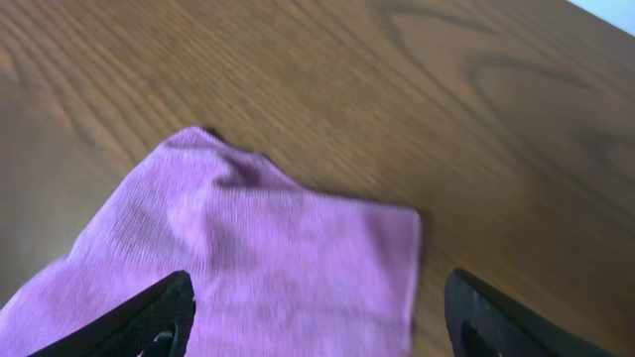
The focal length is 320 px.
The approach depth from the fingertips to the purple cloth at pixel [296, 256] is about 10.5 cm.
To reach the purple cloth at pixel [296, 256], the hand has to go left.
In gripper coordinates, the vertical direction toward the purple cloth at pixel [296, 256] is down.
